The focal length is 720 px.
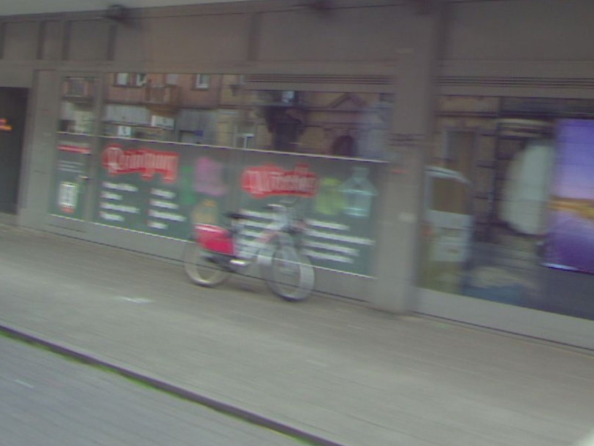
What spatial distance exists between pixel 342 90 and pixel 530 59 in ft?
7.60

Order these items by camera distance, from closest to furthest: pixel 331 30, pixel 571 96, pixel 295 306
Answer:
pixel 571 96
pixel 295 306
pixel 331 30

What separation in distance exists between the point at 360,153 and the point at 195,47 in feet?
10.4

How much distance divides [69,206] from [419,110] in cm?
637

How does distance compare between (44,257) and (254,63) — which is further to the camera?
(44,257)

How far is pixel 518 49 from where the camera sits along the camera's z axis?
691 cm

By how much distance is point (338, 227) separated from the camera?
27.2 feet

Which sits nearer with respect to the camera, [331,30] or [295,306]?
[295,306]

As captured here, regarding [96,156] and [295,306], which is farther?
[96,156]

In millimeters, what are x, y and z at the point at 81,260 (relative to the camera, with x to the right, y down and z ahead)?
(-2735, 464, 10048)

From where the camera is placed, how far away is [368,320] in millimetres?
7283

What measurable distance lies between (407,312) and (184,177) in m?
3.92

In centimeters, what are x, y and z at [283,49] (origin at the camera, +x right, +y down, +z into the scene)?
(-14, -205, 899)

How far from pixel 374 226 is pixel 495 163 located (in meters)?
1.76

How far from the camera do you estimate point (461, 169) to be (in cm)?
804

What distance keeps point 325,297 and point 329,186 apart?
4.04ft

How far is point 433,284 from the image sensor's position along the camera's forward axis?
7.86 metres

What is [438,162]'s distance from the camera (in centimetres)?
771

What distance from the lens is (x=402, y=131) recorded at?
25.2 feet

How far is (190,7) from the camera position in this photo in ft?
33.2

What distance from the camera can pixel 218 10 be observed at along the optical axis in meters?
9.76

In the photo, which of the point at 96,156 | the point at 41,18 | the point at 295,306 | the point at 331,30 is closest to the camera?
the point at 295,306

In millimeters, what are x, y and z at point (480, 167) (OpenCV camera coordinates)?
(2137, -622, 8187)
